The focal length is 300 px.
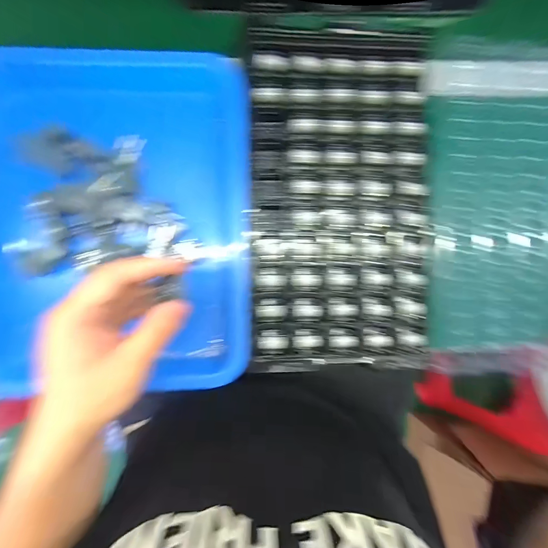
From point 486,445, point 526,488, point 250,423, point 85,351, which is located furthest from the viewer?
point 486,445

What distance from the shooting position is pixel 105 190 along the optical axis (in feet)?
0.979

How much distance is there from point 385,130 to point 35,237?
1.230 feet

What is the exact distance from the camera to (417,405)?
1046 millimetres

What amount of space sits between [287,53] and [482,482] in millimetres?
973

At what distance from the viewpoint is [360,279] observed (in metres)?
0.324

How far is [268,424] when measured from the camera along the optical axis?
1.412 feet

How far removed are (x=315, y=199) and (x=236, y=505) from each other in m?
0.390

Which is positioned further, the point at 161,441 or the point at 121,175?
the point at 161,441

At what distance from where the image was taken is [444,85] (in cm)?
33.3

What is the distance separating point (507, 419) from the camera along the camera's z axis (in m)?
0.764

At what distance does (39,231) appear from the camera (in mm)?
298

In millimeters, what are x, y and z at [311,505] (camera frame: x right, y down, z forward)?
(47, 287, 371)

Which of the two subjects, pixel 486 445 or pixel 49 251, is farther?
pixel 486 445

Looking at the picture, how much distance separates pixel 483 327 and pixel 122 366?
37.3 centimetres

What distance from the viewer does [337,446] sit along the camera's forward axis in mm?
391

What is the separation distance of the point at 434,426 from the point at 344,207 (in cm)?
91.3

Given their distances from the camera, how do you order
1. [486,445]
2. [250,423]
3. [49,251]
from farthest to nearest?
[486,445] → [250,423] → [49,251]

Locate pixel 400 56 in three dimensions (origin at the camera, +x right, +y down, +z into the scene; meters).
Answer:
(0.136, -0.234, 0.322)

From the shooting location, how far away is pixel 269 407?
17.33 inches

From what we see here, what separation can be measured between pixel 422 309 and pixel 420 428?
0.836m

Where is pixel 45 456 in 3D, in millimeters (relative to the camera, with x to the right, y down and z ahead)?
(-159, 127, 209)

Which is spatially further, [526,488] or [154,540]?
[526,488]
